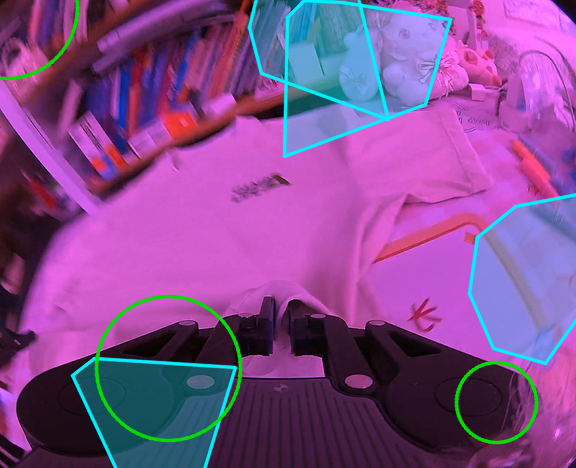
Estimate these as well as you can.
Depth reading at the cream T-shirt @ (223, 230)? Estimated at 32.5 cm.
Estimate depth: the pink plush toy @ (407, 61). About 28.5 cm.
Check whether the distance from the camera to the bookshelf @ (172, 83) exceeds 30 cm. yes
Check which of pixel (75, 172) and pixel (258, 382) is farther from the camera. Looks like pixel (75, 172).
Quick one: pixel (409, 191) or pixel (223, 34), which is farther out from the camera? I'd go with pixel (223, 34).
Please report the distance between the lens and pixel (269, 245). Approximately 28.8 cm.
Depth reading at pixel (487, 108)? Its depth is about 29.6 cm.
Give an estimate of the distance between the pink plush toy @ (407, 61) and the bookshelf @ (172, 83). Best guess: 39.3 cm.
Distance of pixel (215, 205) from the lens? It's about 36.1 cm away.
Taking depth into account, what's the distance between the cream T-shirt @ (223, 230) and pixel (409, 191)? Roughly 22.4 cm.
